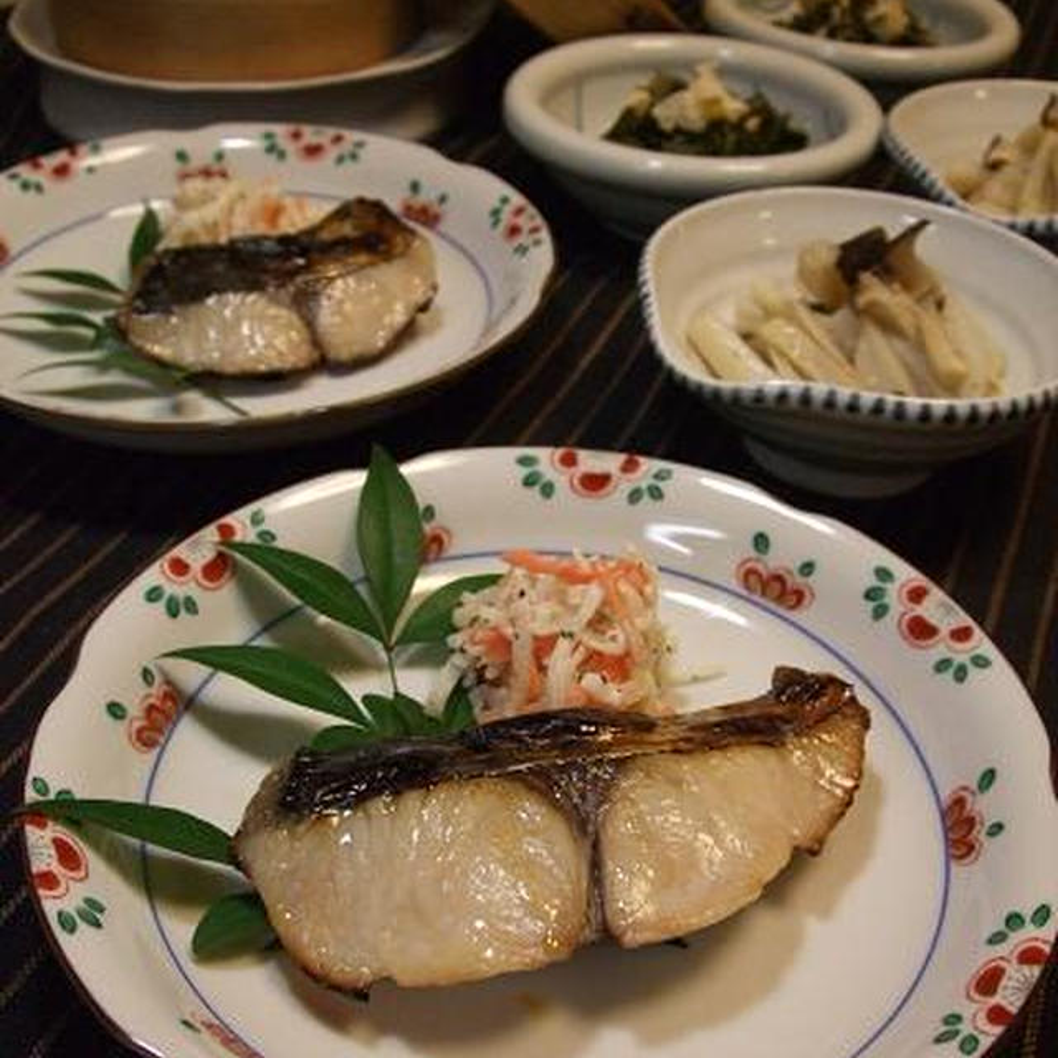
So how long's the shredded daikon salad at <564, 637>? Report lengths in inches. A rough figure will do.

2 inches, roughly.

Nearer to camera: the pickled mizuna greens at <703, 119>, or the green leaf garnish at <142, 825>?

Closer: the green leaf garnish

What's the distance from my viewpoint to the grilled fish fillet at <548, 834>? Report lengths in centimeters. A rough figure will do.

41 centimeters.

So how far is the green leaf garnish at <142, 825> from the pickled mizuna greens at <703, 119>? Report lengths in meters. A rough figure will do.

Roughly 0.40 meters in a straight line.

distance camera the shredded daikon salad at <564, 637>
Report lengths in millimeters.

I'd estimate 469 millimeters.

